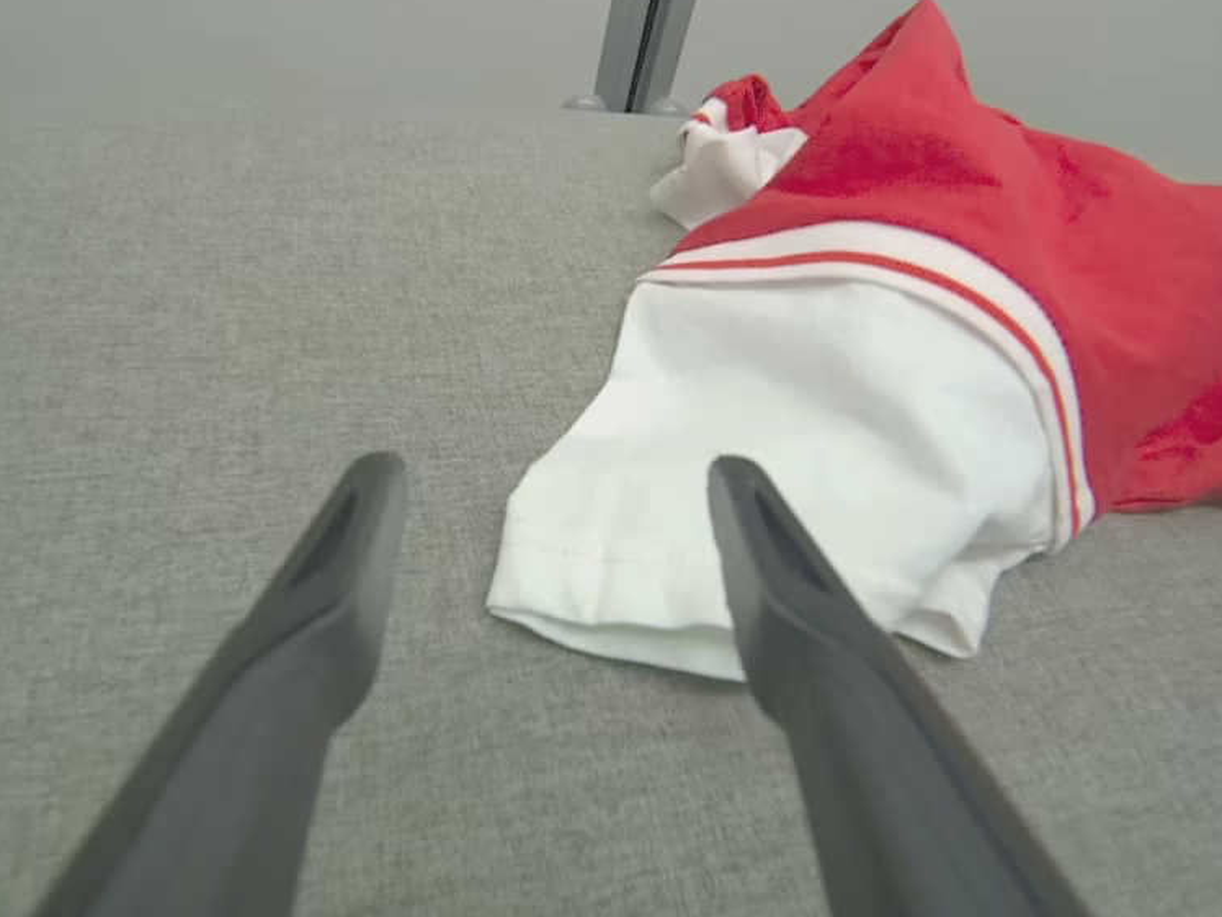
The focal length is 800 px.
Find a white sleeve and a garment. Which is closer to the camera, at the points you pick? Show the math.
White sleeve: at (820, 376), depth ≈ 17.2 cm
Garment: at (1147, 306), depth ≈ 19.4 cm
Compare the depths: 17.2 < 19.4
Closer to the camera: white sleeve
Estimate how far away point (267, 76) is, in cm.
56.2
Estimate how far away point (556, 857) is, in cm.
13.2
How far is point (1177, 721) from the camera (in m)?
0.166
